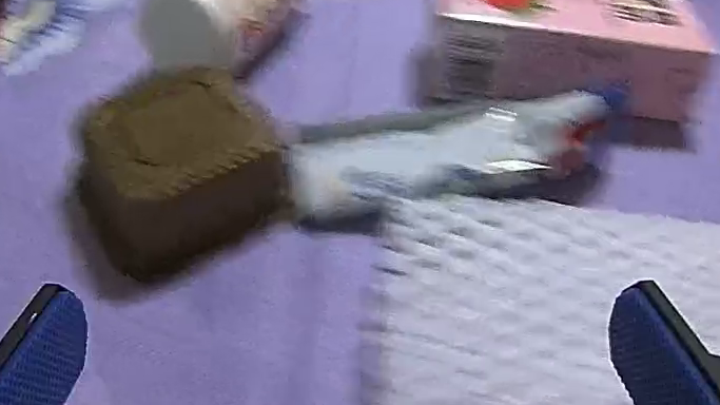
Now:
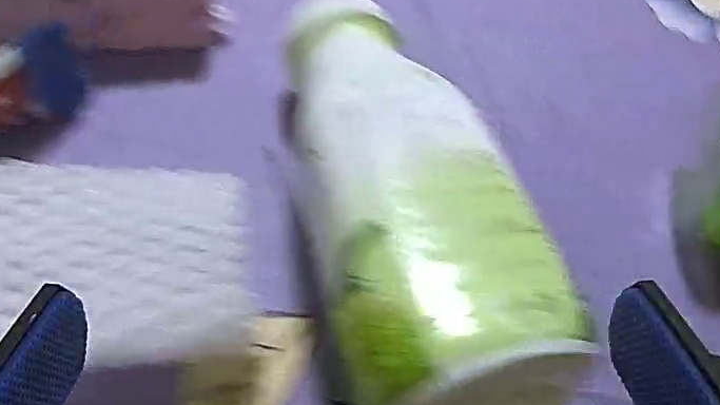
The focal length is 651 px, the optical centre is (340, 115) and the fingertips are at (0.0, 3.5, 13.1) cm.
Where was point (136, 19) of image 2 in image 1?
[644, 87]
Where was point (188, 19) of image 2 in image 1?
[675, 94]
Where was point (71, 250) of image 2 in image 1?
[703, 293]
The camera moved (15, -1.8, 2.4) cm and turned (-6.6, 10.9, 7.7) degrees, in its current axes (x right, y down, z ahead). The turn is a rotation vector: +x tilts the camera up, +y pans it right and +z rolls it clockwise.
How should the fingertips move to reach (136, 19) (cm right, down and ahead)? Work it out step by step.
In image 1: (644, 87)
Lens distortion: too large to triangulate
Depth by eye ≈ 23.8 cm
Right of the camera ≈ -7.8 cm
Down from the camera ≈ -3.7 cm
From the fingertips = (right, down, depth) − fingertips = (-7.8, -3.7, 23.8) − (0.0, 3.5, 13.1) = (-7.8, -7.2, 10.7) cm
Between the fingers? no
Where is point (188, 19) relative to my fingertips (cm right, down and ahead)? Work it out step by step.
In image 1: (675, 94)
Lens distortion: too large to triangulate
Depth by eye ≈ 24.3 cm
Right of the camera ≈ -5.8 cm
Down from the camera ≈ -3.7 cm
From the fingertips = (right, down, depth) − fingertips = (-5.8, -3.7, 24.3) − (0.0, 3.5, 13.1) = (-5.8, -7.2, 11.2) cm
Between the fingers? no
